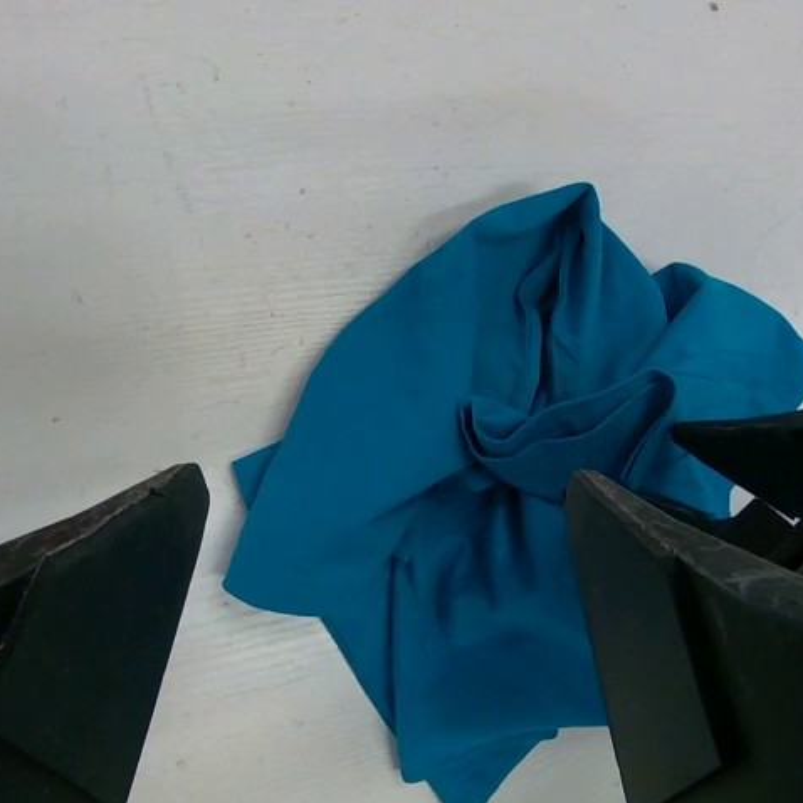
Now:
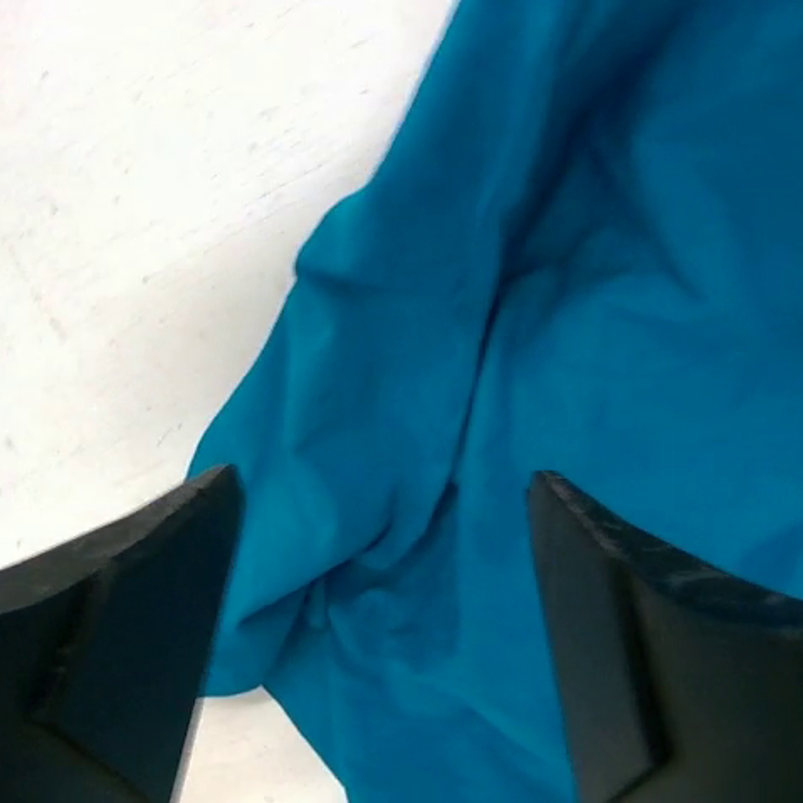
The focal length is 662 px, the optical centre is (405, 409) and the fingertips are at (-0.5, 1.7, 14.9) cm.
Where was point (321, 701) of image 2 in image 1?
[382, 631]
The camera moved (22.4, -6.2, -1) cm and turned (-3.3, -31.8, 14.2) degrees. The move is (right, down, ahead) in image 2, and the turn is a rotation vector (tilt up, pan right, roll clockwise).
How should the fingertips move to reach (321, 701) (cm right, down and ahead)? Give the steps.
In image 1: (382, 631)
Lens distortion: small
Corrected for the turn = (382, 631) rotated by (3.3, 31.8, -14.2) degrees = (841, 571)
Parallax in x = 841 - 321 = 520 px
Pixels from centre = 841 - 405 = 436 px
Depth = (focal length * move right - pixels from centre * move ahead) / parallax = (662 * 22.4 - 436 * (-1)) / 520 = (14828.8 - (-436)) / 520 = 15264.8 / 520 = 29.4 cm
Right of the camera = (x - centre x) * depth / focal length = (321 - 405) * 29.4 / 662 = -3.7 cm
Down from the camera = (y - centre y) * depth / focal length = (701 - 409) * 29.4 / 662 = 13.0 cm
Offset = (right, down, depth) - fingertips = (-3.7, 13.0, 29.4) - (-0.5, 1.7, 14.9) = (-3.2, 11.3, 14.5) cm
If I closed now, would that point be between the fingertips? no
